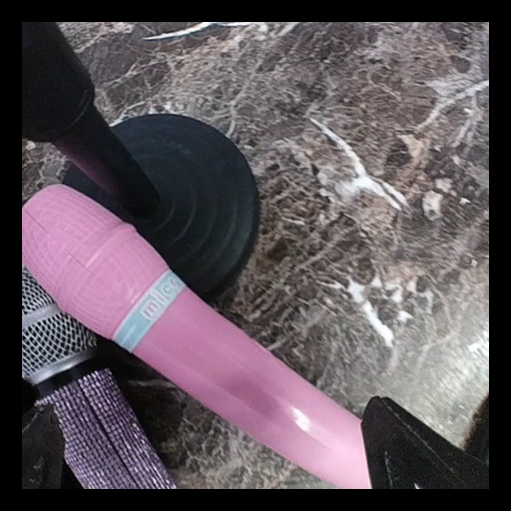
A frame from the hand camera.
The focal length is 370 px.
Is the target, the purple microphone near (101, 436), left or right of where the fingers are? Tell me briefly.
Left, no doubt.
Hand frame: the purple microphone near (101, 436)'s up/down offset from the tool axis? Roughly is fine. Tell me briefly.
About 5cm down.
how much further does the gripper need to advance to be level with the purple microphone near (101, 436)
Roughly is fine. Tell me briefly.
Roughly 3cm.
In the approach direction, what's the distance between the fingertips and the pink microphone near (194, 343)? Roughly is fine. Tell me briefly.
That'd be 4cm.
